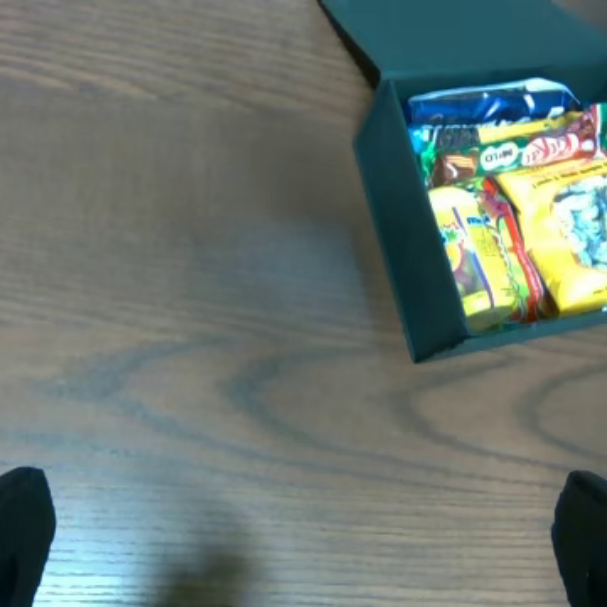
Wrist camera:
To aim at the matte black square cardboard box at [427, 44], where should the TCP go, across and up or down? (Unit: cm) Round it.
right: 10 centimetres, up: 7 centimetres
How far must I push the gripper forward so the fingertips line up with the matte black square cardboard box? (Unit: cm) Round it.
around 38 centimetres
